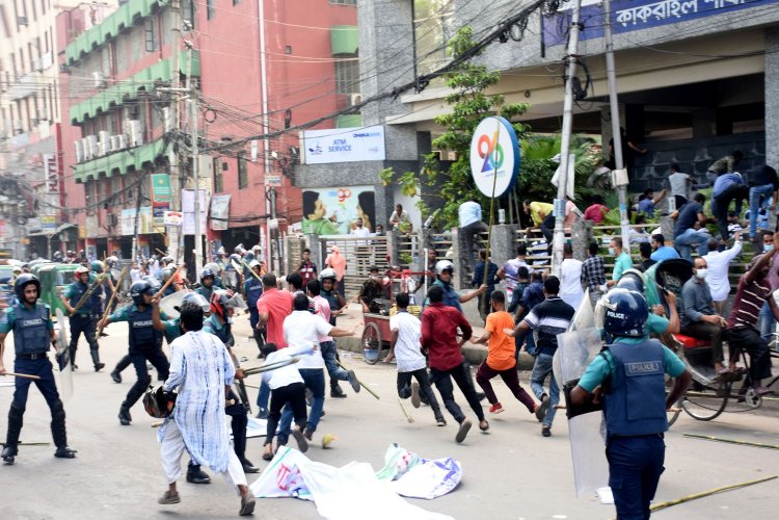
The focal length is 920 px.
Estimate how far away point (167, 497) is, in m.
7.359
